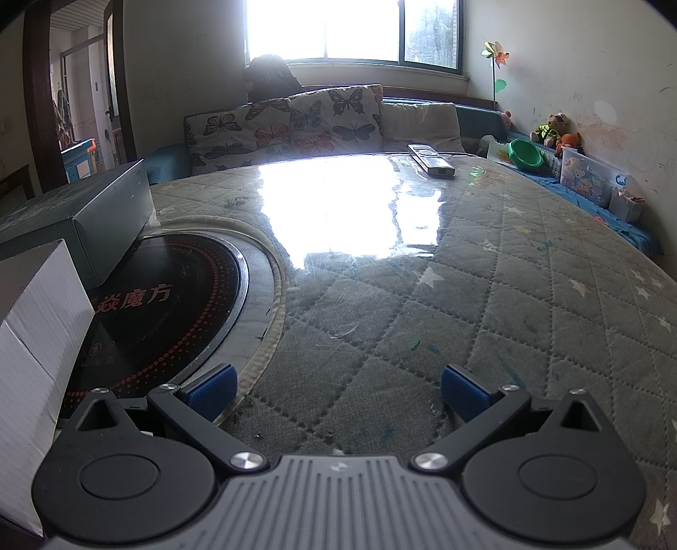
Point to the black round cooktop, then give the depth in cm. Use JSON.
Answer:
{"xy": [161, 309], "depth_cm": 20.6}

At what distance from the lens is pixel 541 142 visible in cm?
175.7

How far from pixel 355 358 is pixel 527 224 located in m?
0.274

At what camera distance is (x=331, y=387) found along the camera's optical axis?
15.1 centimetres

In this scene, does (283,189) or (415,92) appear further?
(415,92)

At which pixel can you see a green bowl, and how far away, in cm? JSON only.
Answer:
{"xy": [525, 155], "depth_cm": 169.4}

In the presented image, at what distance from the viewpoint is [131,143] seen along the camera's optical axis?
1.547m

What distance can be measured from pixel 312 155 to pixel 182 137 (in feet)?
2.789

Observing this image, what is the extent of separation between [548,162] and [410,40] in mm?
1737

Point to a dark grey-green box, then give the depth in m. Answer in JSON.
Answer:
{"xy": [85, 216], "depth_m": 0.197}

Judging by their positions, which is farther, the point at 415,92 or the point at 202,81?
the point at 415,92

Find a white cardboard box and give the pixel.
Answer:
[34, 364]

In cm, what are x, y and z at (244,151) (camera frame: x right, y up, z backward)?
(-49.4, 75.4, -152.5)

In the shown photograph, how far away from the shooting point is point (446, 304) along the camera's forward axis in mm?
199

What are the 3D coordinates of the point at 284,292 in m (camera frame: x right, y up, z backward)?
(-0.035, -0.001, -0.213)

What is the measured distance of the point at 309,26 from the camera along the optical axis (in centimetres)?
192.7

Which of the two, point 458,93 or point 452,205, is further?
point 458,93

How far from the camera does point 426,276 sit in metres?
0.225

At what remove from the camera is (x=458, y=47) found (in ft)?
7.413

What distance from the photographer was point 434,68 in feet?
7.712

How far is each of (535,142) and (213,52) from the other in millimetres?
2285
